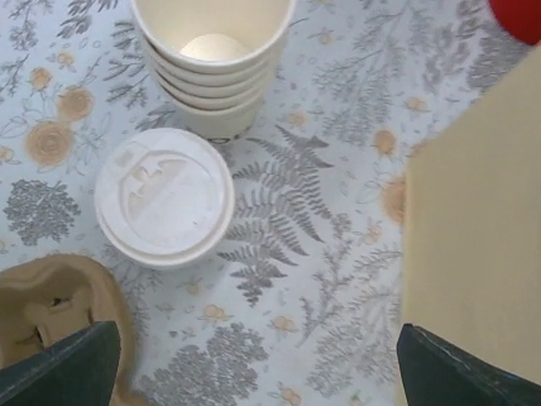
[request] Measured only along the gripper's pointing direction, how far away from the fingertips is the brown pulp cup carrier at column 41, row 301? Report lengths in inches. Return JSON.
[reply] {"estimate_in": 5.8}
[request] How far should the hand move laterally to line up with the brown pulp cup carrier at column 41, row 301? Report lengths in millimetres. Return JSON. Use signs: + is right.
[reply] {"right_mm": -172}
